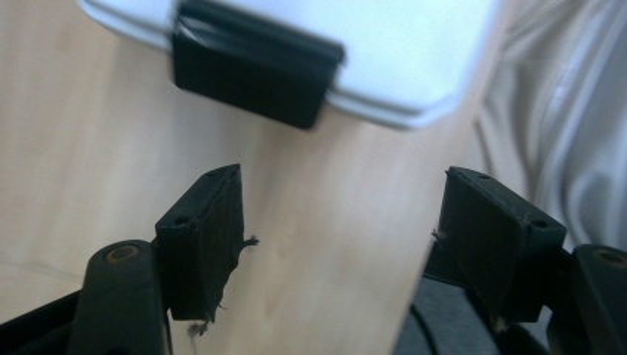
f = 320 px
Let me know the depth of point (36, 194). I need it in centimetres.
Its depth is about 28.5 centimetres.
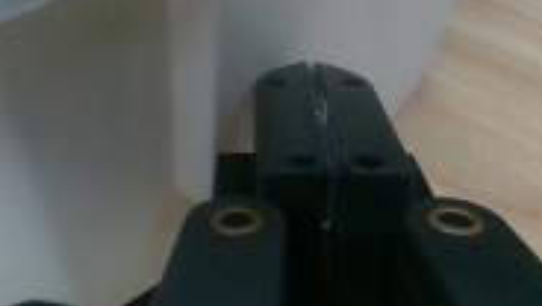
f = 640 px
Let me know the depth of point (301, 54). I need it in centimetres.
Its depth is about 11.8 centimetres.
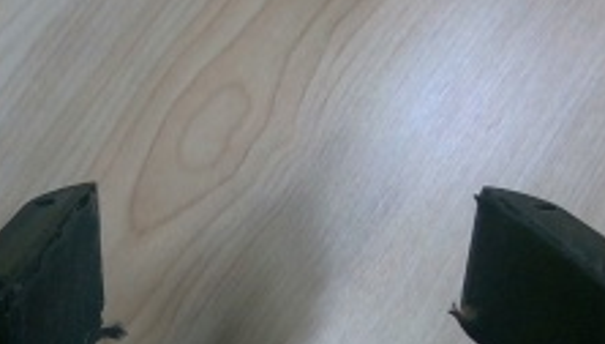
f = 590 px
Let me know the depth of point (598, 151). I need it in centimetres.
Its depth is about 17.4 centimetres.
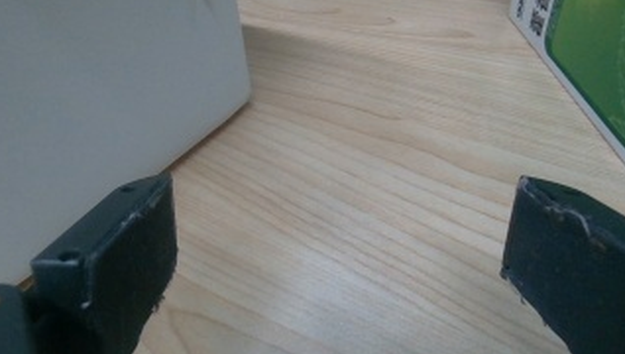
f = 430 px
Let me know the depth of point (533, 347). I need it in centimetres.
Its depth is about 12.2 centimetres.
